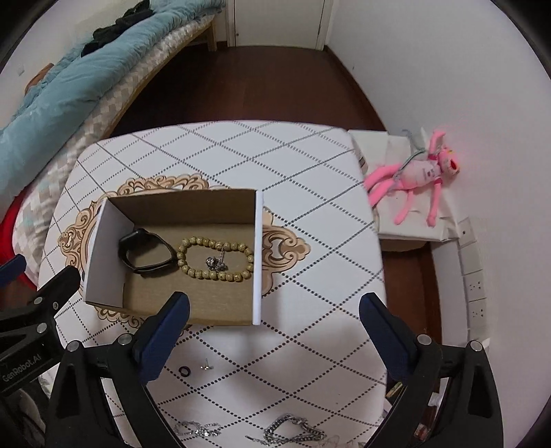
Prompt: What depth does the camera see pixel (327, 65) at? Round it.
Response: about 52 inches

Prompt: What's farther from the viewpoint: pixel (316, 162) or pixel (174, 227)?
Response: pixel (316, 162)

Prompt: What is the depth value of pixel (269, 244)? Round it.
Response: about 10 inches

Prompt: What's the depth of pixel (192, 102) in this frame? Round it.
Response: about 40 inches

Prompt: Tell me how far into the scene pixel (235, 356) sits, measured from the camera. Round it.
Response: about 8 inches

